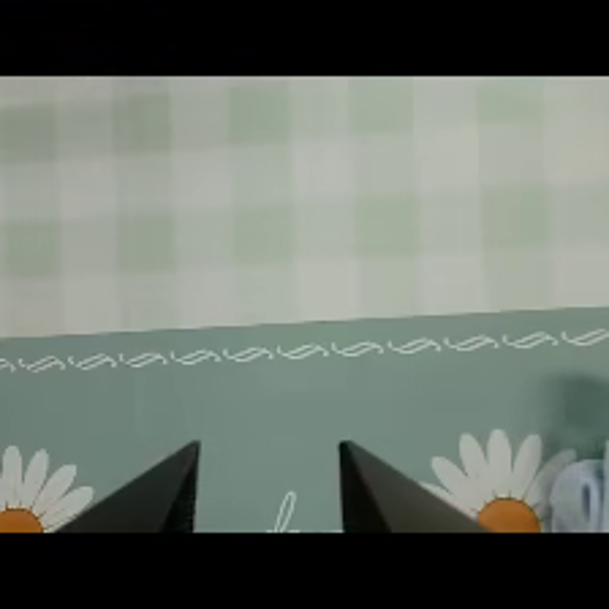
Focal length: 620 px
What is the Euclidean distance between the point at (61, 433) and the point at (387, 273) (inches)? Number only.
9.7

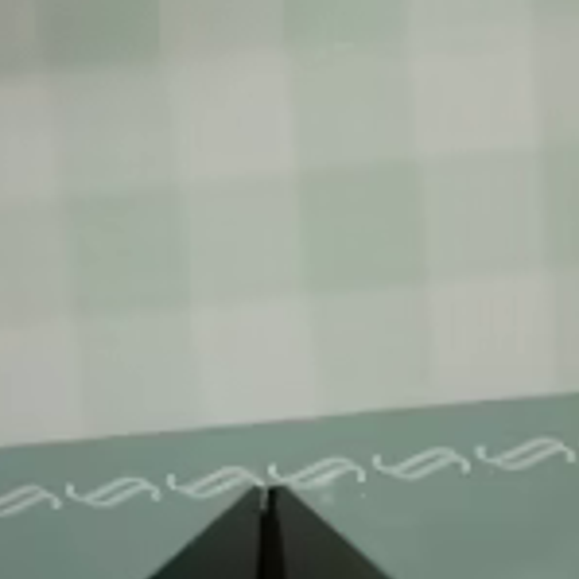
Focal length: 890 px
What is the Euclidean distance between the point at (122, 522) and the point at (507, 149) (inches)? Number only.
7.4

